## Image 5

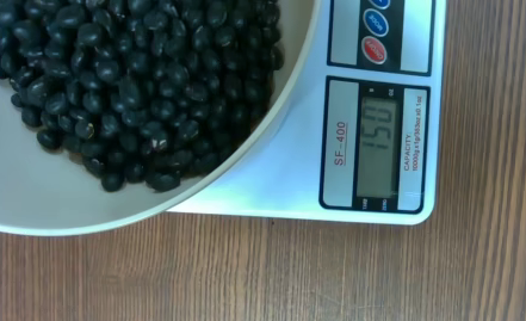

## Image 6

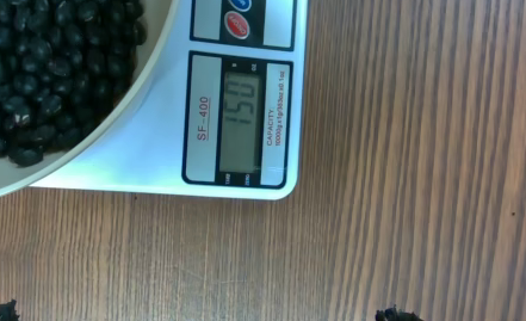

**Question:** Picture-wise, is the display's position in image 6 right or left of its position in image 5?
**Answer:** left

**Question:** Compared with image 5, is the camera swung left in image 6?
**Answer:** no

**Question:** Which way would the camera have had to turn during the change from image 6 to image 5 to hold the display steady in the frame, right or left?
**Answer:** right

